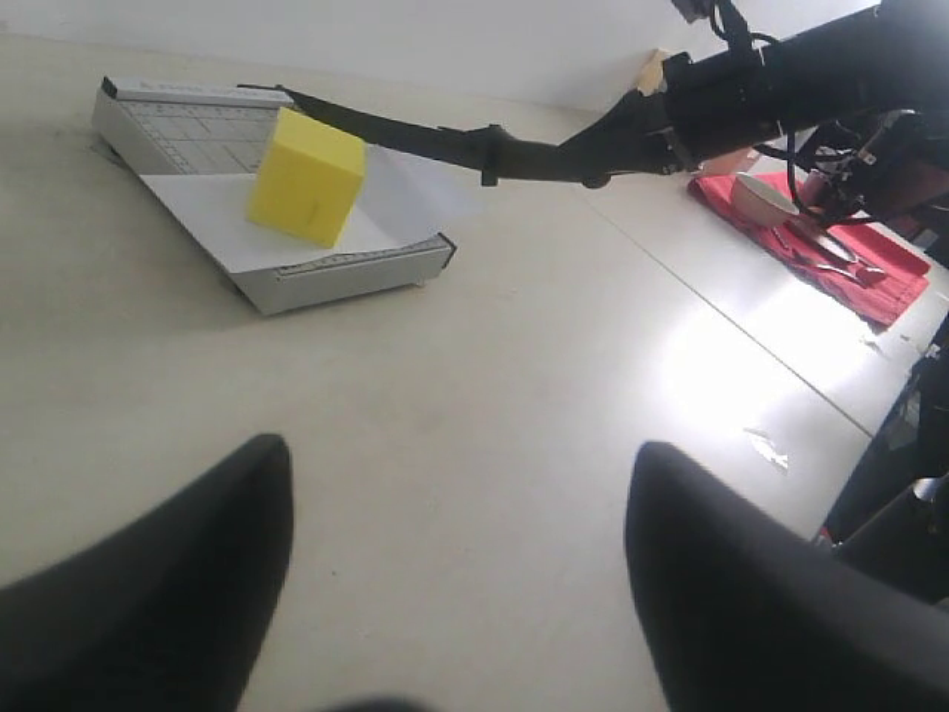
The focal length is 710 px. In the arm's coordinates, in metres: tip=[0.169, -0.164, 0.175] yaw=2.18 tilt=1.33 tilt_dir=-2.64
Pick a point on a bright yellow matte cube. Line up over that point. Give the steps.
Bright yellow matte cube: at (312, 174)
Going straight down, the gripper lands: below the picture
Gap right in the picture ≈ -0.042 m
Gap up in the picture ≈ 0.345 m
Picture right, in the arm's axes = (cos(yaw), sin(yaw)) = (cos(2.18), sin(2.18)) = (-0.572, 0.820)
Picture up, in the arm's axes = (-sin(yaw), cos(yaw)) = (-0.820, -0.572)
Move = gap right × picture right + gap up × picture up = -0.042 × (-0.572, 0.820) + 0.345 × (-0.820, -0.572) = (-0.259, -0.232) m
Target = tip + move = (0.169, -0.164) + (-0.259, -0.232) = (-0.090, -0.396) m
Distance to move = √((-0.259)² + (-0.232)²) = 0.348 m
Lined up before moving (within 0.02 m)? 0.348 ≥ 0.02, so no
